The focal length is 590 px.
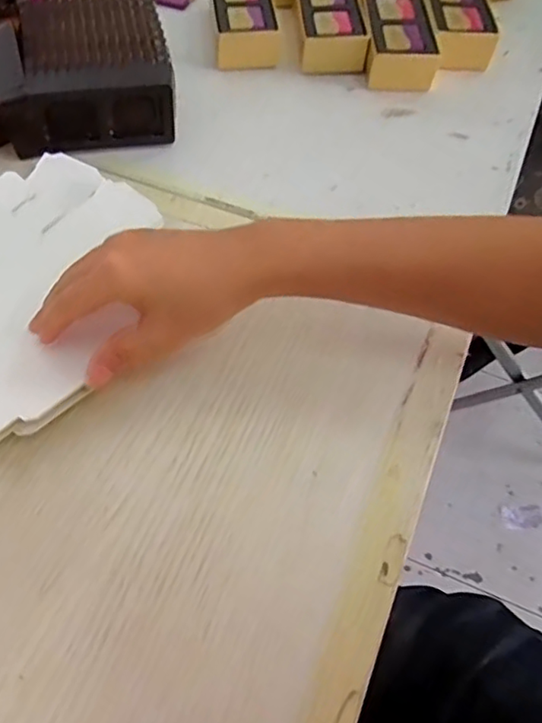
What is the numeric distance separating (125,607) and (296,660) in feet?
0.28

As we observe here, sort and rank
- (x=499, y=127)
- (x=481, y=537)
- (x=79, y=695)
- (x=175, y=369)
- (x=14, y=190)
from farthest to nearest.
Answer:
(x=481, y=537)
(x=499, y=127)
(x=14, y=190)
(x=175, y=369)
(x=79, y=695)

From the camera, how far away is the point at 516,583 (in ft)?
3.41

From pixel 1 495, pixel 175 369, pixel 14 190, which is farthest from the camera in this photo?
pixel 14 190

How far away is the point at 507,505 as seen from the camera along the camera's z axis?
3.683 ft

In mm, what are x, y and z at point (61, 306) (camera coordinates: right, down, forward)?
(-113, -29, 307)

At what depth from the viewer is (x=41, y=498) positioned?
0.990ft

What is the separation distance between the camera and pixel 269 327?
38.4cm

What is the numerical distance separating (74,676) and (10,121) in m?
0.39

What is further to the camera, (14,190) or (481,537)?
(481,537)

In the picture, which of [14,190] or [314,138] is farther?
[314,138]

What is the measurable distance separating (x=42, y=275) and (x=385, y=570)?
28.0 centimetres

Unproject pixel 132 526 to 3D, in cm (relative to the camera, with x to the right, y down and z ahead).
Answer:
(-7.4, 8.8, 30.0)

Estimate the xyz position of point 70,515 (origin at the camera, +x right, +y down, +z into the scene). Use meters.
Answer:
(-0.107, 0.083, 0.299)

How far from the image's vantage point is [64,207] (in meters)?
0.41

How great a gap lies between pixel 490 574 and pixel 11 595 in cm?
95.2

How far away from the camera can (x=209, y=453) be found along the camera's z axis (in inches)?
12.79

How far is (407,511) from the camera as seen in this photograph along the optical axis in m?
0.32

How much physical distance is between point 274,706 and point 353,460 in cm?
13.3

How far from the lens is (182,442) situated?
32.8 cm

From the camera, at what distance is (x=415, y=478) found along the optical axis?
0.33 m

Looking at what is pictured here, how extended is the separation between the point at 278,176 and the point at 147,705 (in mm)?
377

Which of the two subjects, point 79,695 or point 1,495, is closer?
point 79,695
